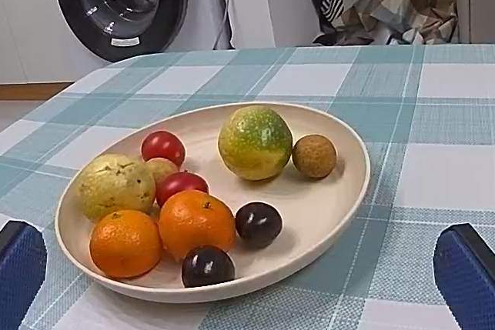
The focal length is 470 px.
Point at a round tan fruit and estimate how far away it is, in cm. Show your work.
Location: (112, 183)
Opposite edges: (78, 191), (153, 177)
Apparent span = sqrt((153 - 78)^2 + (191 - 177)^2) = 76 px
Actual span: about 4.6 cm
Distance = focal length * actual span / apparent span = 470 * 4.6 / 76 = 28.4 cm
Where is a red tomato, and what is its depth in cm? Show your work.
Location: (181, 176)
Opposite edges: (156, 192), (204, 179)
Apparent span = sqrt((204 - 156)^2 + (192 - 179)^2) = 50 px
Actual span: about 3.1 cm
Distance = focal length * actual span / apparent span = 470 * 3.1 / 50 = 29.1 cm
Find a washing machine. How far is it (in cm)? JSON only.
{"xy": [117, 2], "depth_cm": 157.9}
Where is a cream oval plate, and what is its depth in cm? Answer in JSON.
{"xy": [318, 211], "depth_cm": 26.9}
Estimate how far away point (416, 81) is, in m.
0.41
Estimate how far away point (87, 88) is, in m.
0.57
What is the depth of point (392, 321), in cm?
18.8
